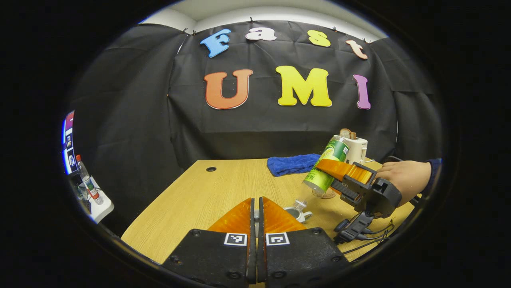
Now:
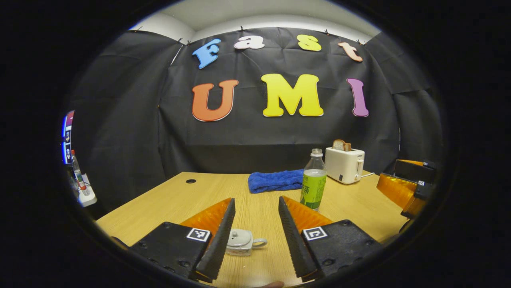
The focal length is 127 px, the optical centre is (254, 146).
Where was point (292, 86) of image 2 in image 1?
[304, 78]
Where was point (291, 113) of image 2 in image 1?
[303, 102]
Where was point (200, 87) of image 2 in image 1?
[213, 75]
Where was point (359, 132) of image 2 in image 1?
[361, 122]
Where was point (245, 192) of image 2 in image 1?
[269, 176]
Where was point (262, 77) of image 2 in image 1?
[277, 68]
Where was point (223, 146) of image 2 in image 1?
[240, 133]
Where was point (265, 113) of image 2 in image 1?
[280, 102]
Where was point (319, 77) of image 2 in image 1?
[329, 71]
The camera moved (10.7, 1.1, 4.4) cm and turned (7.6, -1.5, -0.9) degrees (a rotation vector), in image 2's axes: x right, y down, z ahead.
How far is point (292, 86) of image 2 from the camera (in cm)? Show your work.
In image 1: (304, 78)
Lens distortion: too large to triangulate
Depth ≈ 60.2 cm
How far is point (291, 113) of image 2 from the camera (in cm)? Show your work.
In image 1: (303, 102)
Lens distortion: too large to triangulate
Depth ≈ 61.8 cm
